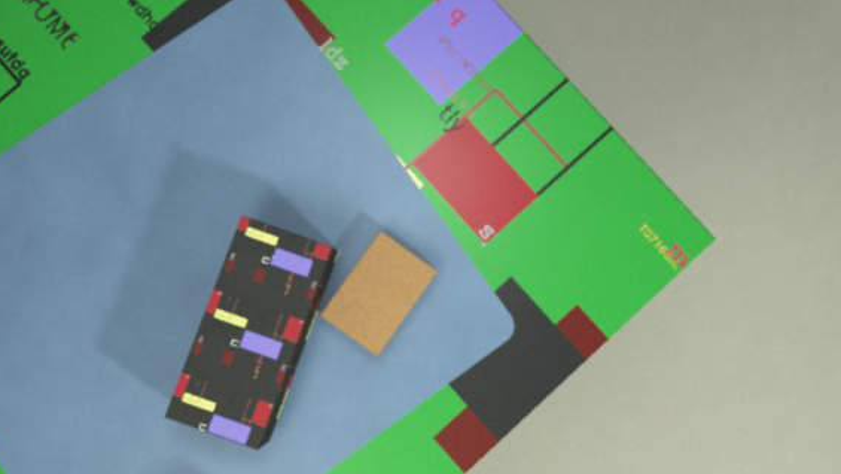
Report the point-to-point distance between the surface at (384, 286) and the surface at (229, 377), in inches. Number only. 6.0
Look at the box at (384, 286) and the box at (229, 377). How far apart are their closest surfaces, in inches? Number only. 0.2
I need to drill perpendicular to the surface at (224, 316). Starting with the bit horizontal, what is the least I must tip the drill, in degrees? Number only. 90
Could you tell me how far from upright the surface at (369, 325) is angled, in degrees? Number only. 90
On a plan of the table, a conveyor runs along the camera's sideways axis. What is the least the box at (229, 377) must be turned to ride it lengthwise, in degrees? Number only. 70
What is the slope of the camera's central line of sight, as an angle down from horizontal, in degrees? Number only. 85
